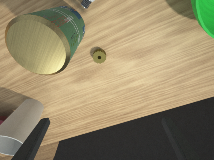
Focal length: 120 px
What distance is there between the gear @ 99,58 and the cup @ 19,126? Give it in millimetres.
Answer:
About 216 millimetres
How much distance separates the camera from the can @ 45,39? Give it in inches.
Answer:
About 4.8 inches
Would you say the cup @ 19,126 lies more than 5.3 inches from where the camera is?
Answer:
Yep
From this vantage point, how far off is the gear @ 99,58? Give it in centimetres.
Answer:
About 25.5 centimetres
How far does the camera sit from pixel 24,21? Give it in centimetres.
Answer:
About 11.4 centimetres
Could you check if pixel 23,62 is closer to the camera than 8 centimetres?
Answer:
Nope
